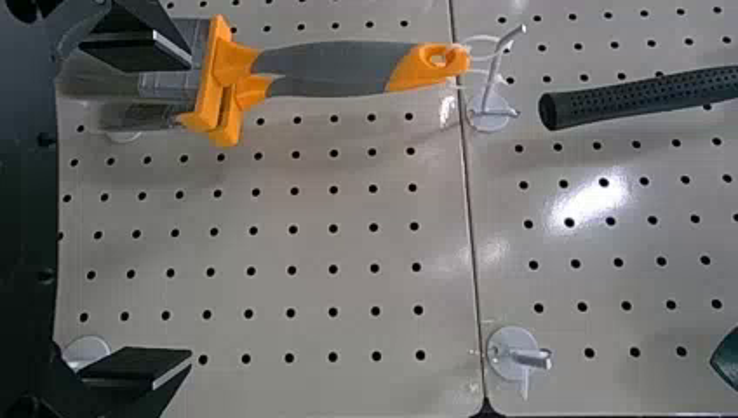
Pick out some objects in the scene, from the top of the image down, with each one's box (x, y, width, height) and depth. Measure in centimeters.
1. white pegboard hook: [468, 24, 59, 108]; 28.8 cm
2. black perforated tube: [540, 66, 198, 65]; 22.5 cm
3. white pegboard hook: [63, 336, 48, 37]; 25.2 cm

